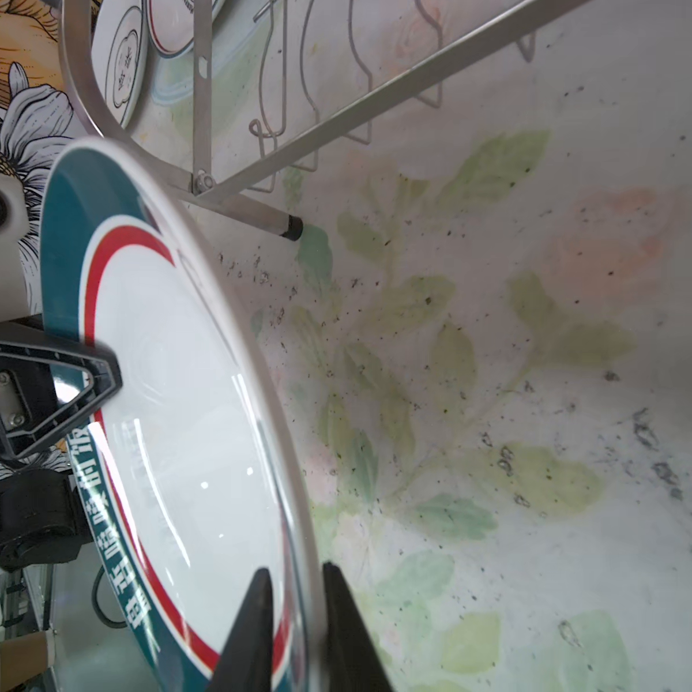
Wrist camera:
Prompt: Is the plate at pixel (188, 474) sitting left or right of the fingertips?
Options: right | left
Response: left

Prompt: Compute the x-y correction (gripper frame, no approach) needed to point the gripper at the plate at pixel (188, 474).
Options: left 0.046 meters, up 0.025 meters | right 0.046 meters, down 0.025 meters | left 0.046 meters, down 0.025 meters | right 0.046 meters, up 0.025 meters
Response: left 0.046 meters, down 0.025 meters

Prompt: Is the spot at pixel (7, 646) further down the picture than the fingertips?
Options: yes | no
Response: yes

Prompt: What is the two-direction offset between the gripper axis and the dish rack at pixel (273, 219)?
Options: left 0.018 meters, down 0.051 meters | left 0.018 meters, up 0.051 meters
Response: left 0.018 meters, up 0.051 meters

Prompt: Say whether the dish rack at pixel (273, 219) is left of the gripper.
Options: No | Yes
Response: Yes

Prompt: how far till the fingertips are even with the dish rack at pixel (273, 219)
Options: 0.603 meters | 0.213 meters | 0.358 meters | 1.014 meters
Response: 0.213 meters

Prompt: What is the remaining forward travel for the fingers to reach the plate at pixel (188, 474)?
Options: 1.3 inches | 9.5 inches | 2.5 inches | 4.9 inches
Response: 2.5 inches

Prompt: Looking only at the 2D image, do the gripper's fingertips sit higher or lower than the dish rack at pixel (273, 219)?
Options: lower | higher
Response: lower

